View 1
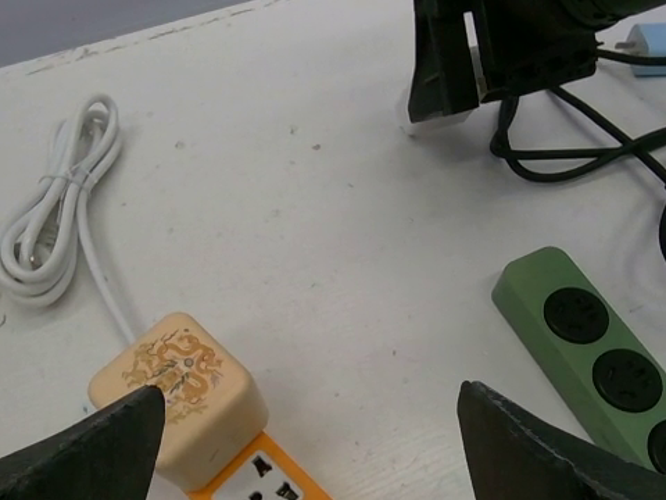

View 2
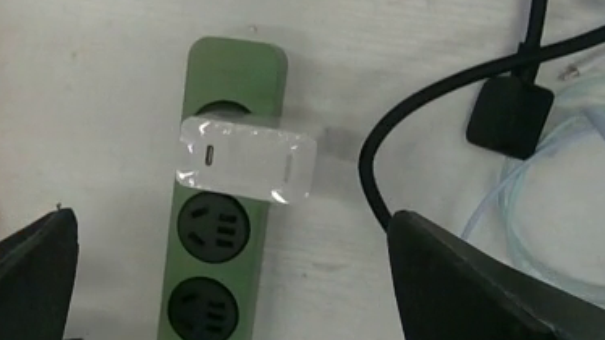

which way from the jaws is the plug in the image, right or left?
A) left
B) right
B

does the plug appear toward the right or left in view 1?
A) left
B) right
A

